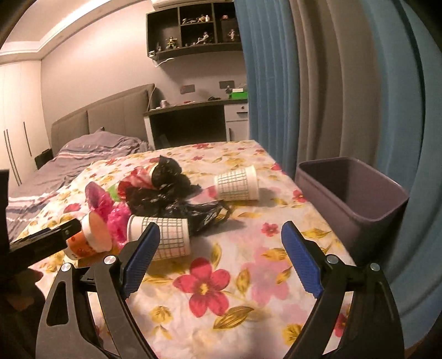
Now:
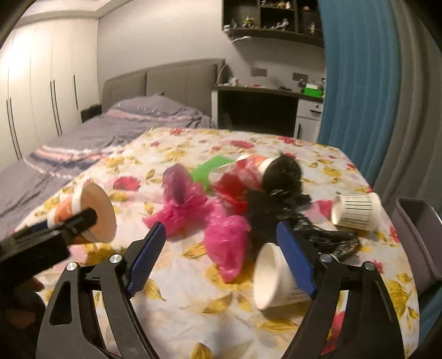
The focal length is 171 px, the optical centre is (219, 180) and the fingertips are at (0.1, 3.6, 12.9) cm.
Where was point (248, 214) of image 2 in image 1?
[137, 205]
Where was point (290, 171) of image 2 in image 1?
[169, 169]
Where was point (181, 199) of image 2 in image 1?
[96, 204]
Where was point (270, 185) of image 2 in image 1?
[158, 182]
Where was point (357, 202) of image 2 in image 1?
[230, 176]
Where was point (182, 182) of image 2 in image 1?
[95, 193]
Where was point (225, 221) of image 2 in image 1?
[116, 210]
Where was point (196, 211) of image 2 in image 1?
[107, 211]
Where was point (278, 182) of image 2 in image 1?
[162, 179]
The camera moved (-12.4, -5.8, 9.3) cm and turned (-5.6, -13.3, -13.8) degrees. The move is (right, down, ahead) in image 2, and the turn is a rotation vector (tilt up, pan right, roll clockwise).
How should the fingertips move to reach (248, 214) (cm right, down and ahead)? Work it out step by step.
In image 1: (137, 205)
Lens distortion: too large to triangulate
Estimated depth: about 19.7 cm
Right of the camera: about 3.4 cm
Down from the camera: about 4.1 cm
Offset = (right, down, depth) - fingertips = (3.4, 4.1, 19.7) - (0.1, 3.6, 12.9) = (3.3, 0.5, 6.8) cm
Between the fingers? no
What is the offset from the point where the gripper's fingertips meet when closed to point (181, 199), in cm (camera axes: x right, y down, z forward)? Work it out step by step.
In image 1: (96, 204)
Lens distortion: large, but it mostly cancels out here
With the camera's turn undone = (96, 204) rotated by (5.6, 13.3, 13.8) degrees = (148, 163)
Parallax in y = 163 - 199 = -36 px
Pixels from centre = 163 - 180 = -17 px
Depth = (focal length * move down - pixels from centre * move ahead) / parallax = (171 * (-5.8) - (-17) * 9.3) / (-36) = (-991.8 - (-158.1)) / (-36) = -833.7 / (-36) = 23.2 cm
Right of the camera = (x - centre x) * depth / focal length = (181 - 219) * 23.2 / 171 = -5.2 cm
Down from the camera = (y - centre y) * depth / focal length = (199 - 180) * 23.2 / 171 = 2.6 cm
Offset = (right, down, depth) - fingertips = (-5.2, 2.6, 23.2) - (0.1, 3.6, 12.9) = (-5.3, -1.0, 10.3) cm
Between the fingers? no
